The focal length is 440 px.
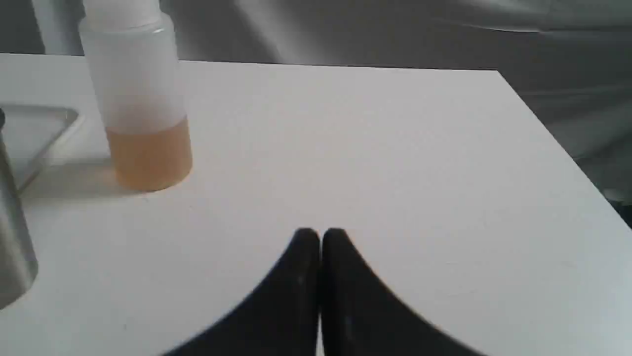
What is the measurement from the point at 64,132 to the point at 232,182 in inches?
7.58

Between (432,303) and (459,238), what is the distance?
76mm

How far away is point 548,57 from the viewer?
928mm

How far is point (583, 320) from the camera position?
31.0 cm

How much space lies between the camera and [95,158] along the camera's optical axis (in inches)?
16.77

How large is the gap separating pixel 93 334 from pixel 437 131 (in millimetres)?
389

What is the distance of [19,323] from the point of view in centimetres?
27.6

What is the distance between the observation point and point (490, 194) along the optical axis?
41.8cm

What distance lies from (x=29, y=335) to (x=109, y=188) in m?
0.15

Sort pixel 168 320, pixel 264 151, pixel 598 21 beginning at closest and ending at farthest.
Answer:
1. pixel 168 320
2. pixel 264 151
3. pixel 598 21

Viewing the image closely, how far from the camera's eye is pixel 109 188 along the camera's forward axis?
1.298 feet

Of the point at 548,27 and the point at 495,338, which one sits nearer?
the point at 495,338

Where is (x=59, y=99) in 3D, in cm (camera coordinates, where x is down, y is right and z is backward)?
(-7.9, -29.9, -51.7)

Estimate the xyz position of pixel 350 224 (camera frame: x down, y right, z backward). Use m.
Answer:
(0.048, 0.029, -0.373)

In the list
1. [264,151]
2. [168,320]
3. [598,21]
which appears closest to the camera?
[168,320]

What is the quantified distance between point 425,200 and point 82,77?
1.493 feet

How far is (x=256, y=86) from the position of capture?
23.01 inches

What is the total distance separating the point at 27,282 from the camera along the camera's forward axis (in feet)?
0.96

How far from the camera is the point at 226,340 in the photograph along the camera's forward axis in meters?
0.07

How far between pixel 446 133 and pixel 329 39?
49.4 cm

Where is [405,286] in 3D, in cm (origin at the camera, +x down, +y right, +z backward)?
(8.7, 6.5, -32.3)

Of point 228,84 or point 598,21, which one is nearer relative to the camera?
point 228,84

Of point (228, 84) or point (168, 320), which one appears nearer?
point (168, 320)
